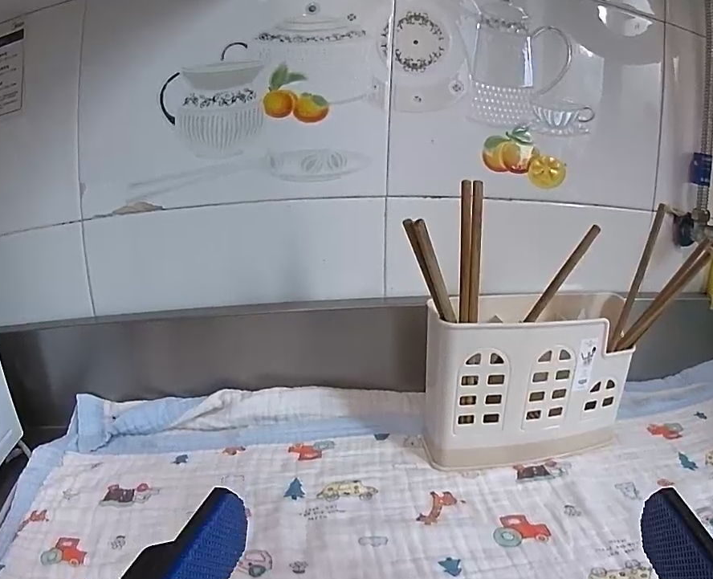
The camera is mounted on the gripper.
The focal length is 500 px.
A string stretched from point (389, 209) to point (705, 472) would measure 41.6 cm.
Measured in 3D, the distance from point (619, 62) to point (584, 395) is 38.5 cm.
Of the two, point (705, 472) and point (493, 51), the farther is point (493, 51).
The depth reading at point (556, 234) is 52.7 cm.
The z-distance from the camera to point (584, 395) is 40.2 cm.
